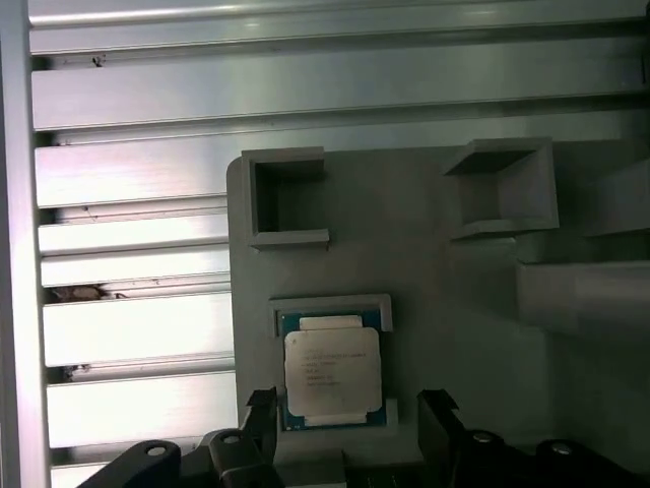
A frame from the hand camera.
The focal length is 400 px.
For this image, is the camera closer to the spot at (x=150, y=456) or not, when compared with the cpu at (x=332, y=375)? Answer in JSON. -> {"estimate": true}
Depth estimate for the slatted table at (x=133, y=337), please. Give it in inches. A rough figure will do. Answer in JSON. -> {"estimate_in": 8}
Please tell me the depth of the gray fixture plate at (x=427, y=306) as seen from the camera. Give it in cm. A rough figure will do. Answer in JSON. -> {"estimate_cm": 20}
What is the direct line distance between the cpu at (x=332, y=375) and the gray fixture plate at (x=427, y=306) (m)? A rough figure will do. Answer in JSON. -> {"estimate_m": 0.06}
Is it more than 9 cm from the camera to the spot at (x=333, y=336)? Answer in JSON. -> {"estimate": true}
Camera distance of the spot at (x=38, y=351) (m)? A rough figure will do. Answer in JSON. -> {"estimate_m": 0.20}
